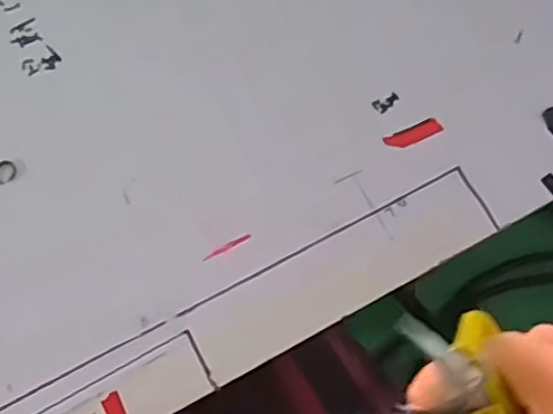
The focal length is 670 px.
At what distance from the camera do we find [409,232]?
40.2 cm

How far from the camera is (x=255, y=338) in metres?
0.381

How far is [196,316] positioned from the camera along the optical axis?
372mm

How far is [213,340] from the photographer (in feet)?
1.218

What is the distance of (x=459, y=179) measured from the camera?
16.20 inches

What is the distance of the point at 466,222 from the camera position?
1.336 feet

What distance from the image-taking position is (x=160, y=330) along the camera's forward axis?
37.0 cm

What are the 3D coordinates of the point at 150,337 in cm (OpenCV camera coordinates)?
(-7.1, 7.2, 36.9)

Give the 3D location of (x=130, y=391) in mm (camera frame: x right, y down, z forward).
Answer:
(-79, 98, 358)

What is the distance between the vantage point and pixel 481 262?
42.01 inches

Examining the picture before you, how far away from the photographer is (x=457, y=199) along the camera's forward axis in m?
0.410
